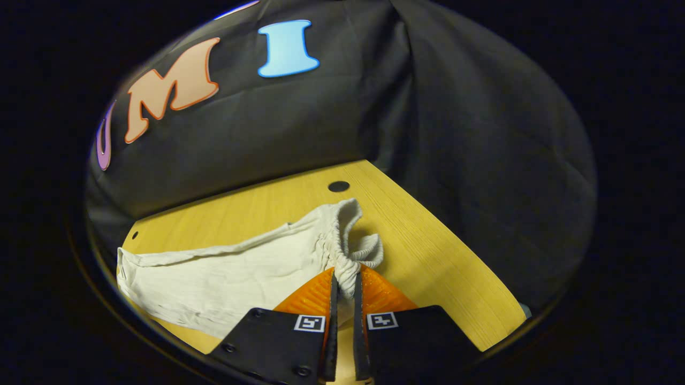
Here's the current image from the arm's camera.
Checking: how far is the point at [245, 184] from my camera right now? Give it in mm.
Depth: 480 millimeters.
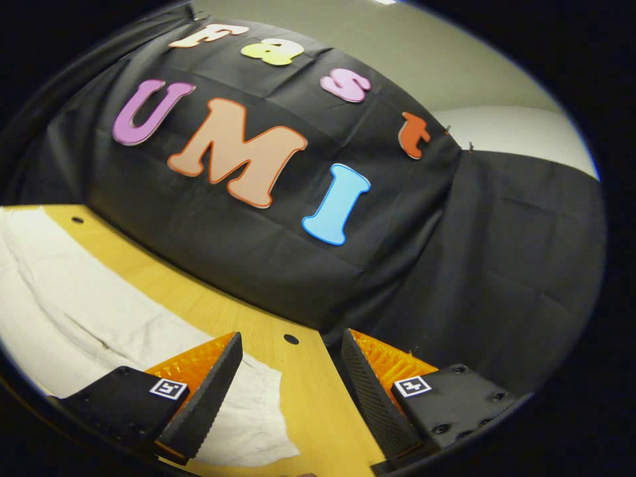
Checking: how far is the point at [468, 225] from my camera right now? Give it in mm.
Depth: 830 millimeters.
